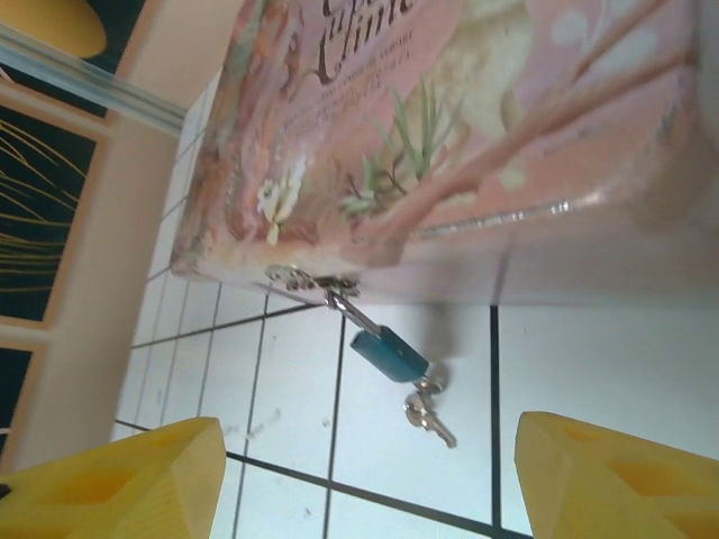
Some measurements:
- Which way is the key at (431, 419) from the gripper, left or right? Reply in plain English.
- Aligning the TCP with the key at (431, 419) requires a shift to the right.
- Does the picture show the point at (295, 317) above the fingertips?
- Yes.
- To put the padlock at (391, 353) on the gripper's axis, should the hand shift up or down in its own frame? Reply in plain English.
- In the end effector's frame, pointing straight at the padlock at (391, 353) requires the gripper to move down.
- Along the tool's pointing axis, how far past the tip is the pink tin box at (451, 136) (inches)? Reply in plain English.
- Depth-wise, along the approach, the pink tin box at (451, 136) lies in front of the fingers by 1.2 inches.
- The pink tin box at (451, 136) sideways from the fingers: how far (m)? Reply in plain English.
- The left/right gap between the gripper fingers and the pink tin box at (451, 136) measures 0.018 metres to the right.
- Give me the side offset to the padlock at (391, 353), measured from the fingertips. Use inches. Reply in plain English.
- The TCP must translate sideways to align with the padlock at (391, 353), by 0.4 inches to the right.
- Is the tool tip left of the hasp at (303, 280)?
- No
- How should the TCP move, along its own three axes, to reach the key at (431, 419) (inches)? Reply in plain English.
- The TCP reaches the key at (431, 419) after a tool-frame translation of 1.1 inches to the right, 2.6 inches down and 2.8 inches forward.
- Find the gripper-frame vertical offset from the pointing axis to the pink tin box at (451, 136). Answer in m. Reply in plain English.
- The gripper's vertical error to the pink tin box at (451, 136), expressed in its own frame, is 0.056 metres up.
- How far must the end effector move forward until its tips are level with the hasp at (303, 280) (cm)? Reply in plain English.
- The approach depth from the fingertips to the hasp at (303, 280) is about 7.1 centimetres.
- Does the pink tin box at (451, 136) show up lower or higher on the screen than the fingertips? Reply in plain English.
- In the frame, the pink tin box at (451, 136) appears higher than the fingertips.
